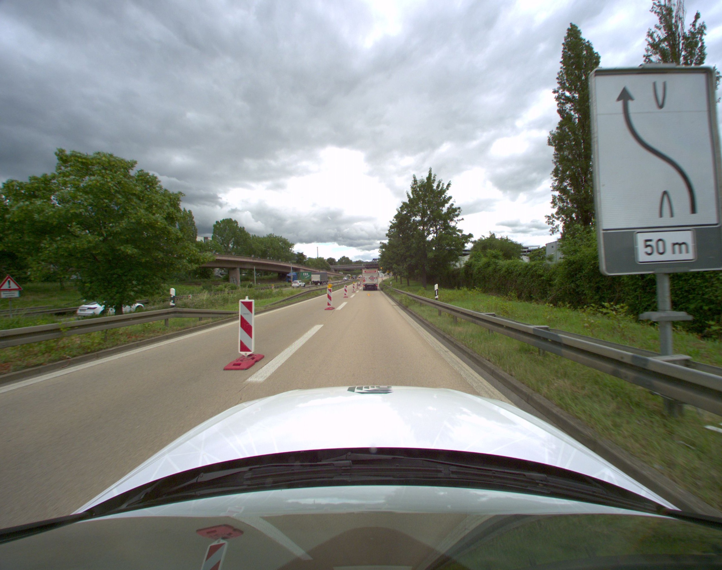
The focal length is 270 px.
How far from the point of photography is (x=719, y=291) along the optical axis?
21.3ft

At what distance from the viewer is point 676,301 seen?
7727 millimetres

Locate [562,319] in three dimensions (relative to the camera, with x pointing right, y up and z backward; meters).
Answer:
(5.53, -0.99, -7.60)

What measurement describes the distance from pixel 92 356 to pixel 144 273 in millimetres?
8280

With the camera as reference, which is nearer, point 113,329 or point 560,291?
point 113,329

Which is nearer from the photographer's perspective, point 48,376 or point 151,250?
point 48,376

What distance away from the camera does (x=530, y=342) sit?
14.4 feet

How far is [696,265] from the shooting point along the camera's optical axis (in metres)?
7.07

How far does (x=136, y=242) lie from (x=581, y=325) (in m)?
17.1

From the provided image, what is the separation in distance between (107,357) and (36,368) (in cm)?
110

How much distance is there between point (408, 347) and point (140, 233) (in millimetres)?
12166

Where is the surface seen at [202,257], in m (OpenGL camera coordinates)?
(-8.57, 1.37, -14.15)

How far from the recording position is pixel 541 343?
4064 millimetres

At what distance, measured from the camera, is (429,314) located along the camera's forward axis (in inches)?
437

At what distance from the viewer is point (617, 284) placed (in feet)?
31.9

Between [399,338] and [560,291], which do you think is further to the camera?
[560,291]

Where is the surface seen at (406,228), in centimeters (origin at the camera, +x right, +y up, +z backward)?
(482, 645, -3224)

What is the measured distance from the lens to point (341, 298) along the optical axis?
25852 millimetres

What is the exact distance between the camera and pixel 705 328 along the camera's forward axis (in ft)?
19.9

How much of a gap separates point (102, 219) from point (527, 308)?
16.6m

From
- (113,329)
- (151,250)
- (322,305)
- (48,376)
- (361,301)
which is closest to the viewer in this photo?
(48,376)

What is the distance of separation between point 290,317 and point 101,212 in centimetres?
833

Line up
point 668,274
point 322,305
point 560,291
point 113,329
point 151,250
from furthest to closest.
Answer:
1. point 322,305
2. point 560,291
3. point 151,250
4. point 668,274
5. point 113,329
